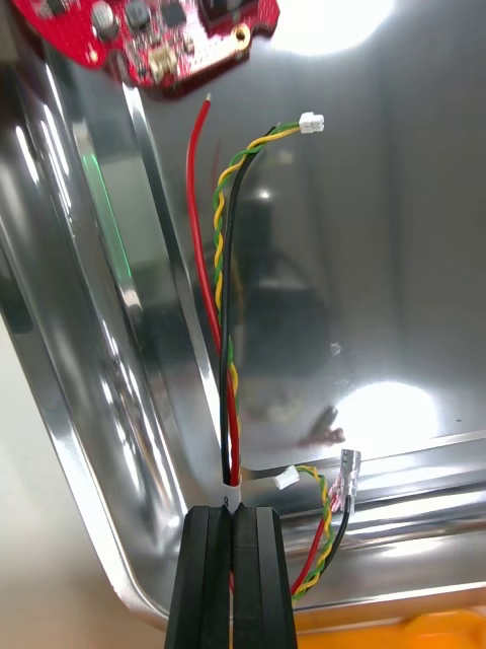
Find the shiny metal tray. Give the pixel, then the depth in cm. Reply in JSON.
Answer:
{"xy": [81, 405], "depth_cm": 14.3}

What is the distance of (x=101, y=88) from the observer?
0.14m

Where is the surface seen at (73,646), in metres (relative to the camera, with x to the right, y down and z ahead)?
(-0.084, 0.169, 0.207)

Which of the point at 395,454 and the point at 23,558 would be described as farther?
the point at 23,558

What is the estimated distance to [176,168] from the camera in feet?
0.46

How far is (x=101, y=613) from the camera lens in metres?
0.20

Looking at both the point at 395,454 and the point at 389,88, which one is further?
the point at 395,454

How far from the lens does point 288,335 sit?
0.513 ft

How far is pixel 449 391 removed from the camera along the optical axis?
161mm

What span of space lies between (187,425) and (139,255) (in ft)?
0.24

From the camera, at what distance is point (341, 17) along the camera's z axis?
12.7 centimetres

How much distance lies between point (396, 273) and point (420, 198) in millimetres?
27

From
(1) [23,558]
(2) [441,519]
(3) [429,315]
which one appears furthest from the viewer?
(1) [23,558]

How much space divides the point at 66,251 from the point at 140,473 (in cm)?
9.3

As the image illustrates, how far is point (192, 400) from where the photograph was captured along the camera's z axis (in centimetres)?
16.5

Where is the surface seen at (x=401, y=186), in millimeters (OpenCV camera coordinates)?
(59, -49, 140)

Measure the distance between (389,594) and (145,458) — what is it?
0.371 feet

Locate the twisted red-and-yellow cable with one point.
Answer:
[219,241]

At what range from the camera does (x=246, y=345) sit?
0.519 feet
